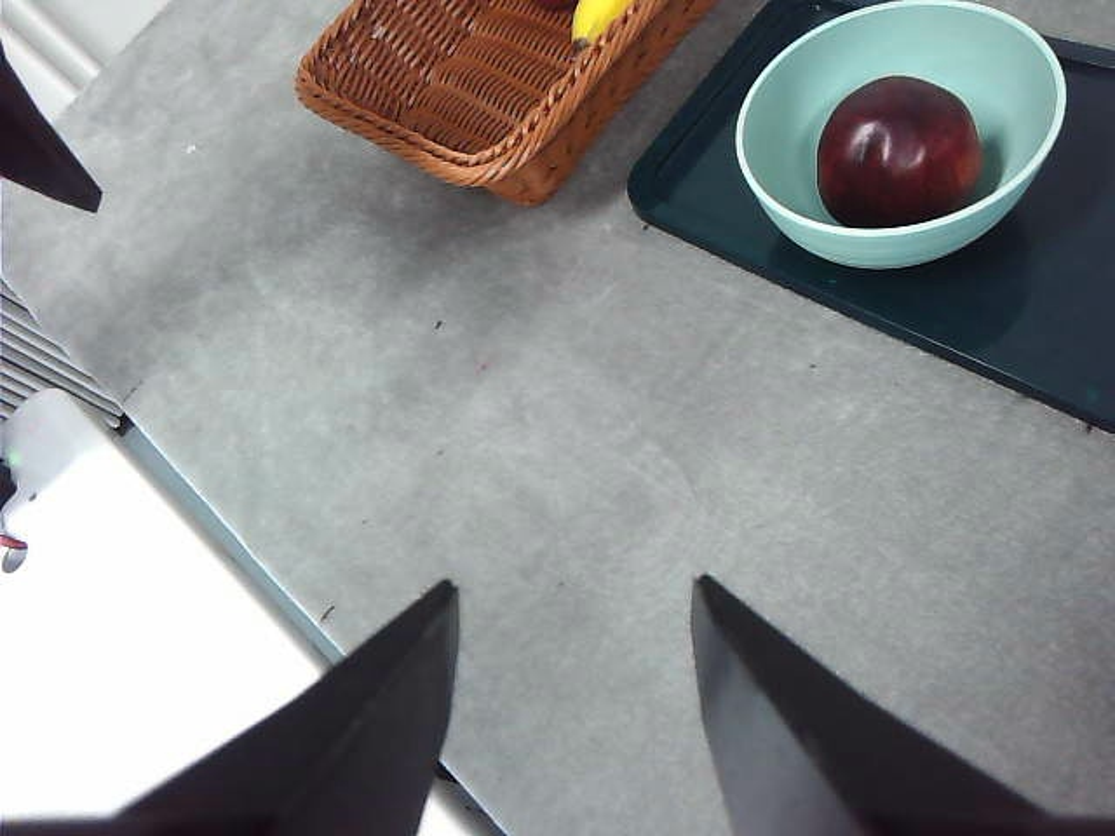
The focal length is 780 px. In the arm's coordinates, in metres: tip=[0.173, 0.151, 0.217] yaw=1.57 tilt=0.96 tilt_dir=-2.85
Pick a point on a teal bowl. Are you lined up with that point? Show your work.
Teal bowl: at (817, 201)
Where the gripper would land if it went straight down: (777, 758)
Gap right in the image ≈ 0.051 m
Gap up in the image ≈ 0.230 m
Image right, in the arm's axes = (cos(yaw), sin(yaw)) = (cos(1.57), sin(1.57)) = (0.001, 1.000)
Image up, in the arm's axes = (-sin(yaw), cos(yaw)) = (-1.000, 0.001)
Move = gap right × image right + gap up × image up = 0.051 × (0.001, 1.000) + 0.230 × (-1.000, 0.001) = (-0.230, 0.051) m
New position = tip + move = (0.173, 0.151) + (-0.230, 0.051) = (-0.057, 0.202) m
Distance to move = √((-0.230)² + 0.051²) = 0.236 m
Lined up (within 0.02 m)? 0.236 ≥ 0.02, so no
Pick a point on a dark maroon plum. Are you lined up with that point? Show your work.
Dark maroon plum: at (898, 150)
Where the gripper would land if it went straight down: (777, 758)
Gap right in the image ≈ 0.082 m
Gap up in the image ≈ 0.206 m
Image right, in the arm's axes = (cos(yaw), sin(yaw)) = (cos(1.57), sin(1.57)) = (0.001, 1.000)
Image up, in the arm's axes = (-sin(yaw), cos(yaw)) = (-1.000, 0.001)
Move = gap right × image right + gap up × image up = 0.082 × (0.001, 1.000) + 0.206 × (-1.000, 0.001) = (-0.206, 0.082) m
New position = tip + move = (0.173, 0.151) + (-0.206, 0.082) = (-0.033, 0.233) m
Distance to move = √((-0.206)² + 0.082²) = 0.222 m
Lined up (within 0.02 m)? 0.222 ≥ 0.02, so no
